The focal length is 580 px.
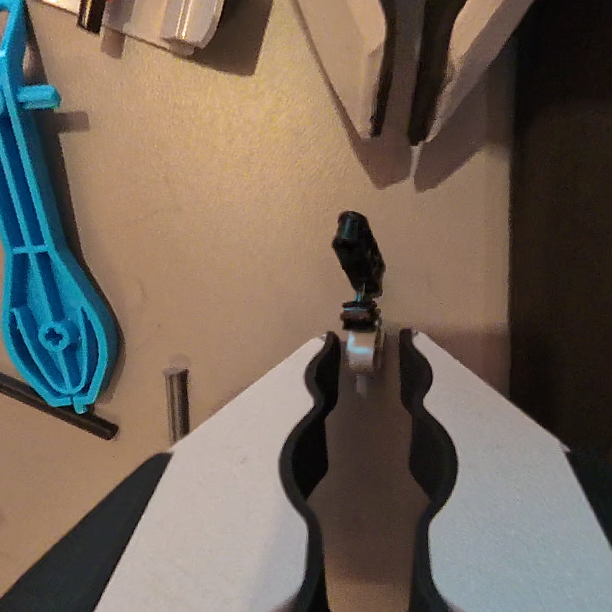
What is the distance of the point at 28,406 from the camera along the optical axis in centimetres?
16.8

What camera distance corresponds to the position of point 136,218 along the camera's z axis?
16.1cm

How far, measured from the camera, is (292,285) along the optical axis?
0.160 meters

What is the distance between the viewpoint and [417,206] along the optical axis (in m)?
0.155

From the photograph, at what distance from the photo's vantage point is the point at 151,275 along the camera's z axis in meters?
0.163

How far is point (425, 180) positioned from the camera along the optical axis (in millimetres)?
154

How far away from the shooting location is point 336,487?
0.537ft

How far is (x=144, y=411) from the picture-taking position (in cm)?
16.6
